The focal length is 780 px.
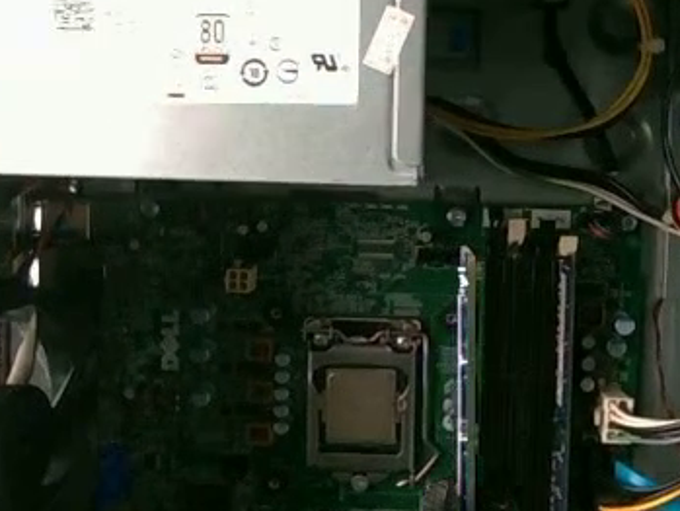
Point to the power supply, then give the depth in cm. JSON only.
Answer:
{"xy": [152, 20], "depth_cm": 18.9}

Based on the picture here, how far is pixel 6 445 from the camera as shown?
0.789 feet

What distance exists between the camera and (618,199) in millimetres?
308

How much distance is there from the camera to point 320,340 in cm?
33.5

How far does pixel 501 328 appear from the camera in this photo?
1.026ft

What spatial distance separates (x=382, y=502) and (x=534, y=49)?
0.679ft

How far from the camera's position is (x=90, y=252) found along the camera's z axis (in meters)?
0.315

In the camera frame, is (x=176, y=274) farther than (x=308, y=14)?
Yes

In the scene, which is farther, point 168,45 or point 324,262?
point 324,262

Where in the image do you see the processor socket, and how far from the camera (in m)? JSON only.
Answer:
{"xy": [361, 406], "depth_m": 0.332}

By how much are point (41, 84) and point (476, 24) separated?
0.195m

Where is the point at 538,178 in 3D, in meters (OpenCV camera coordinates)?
(0.084, -0.032, 0.319)

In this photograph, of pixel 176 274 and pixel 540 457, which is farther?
pixel 176 274

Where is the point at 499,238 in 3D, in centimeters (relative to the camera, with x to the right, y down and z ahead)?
(6.7, -0.7, 31.9)

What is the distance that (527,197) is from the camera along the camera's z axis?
32.5 centimetres

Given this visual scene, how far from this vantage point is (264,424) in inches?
13.25

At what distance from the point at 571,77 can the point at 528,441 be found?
156 mm

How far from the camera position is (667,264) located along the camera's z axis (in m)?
0.320

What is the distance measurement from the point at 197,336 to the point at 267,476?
0.068 m
